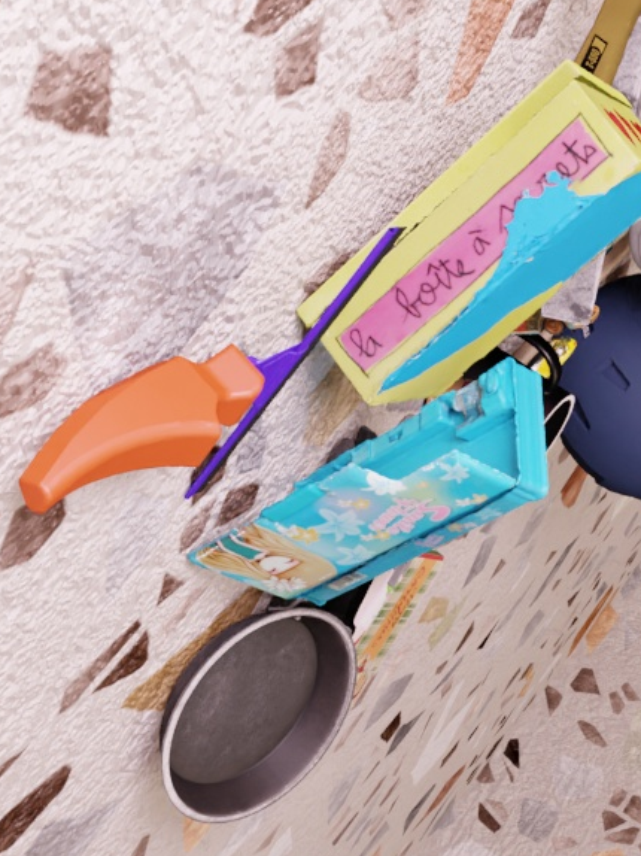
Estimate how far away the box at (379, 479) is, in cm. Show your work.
Edges: (204, 568), (541, 376)
Physical size: about 24.9 cm
Apparent size = sqrt((541 - 204)^2 + (568 - 376)^2) = 388 px
Focal length: about 1370 px
Depth = focal length * physical size / apparent size = 1370 * 24.9 / 388 = 87.9 cm
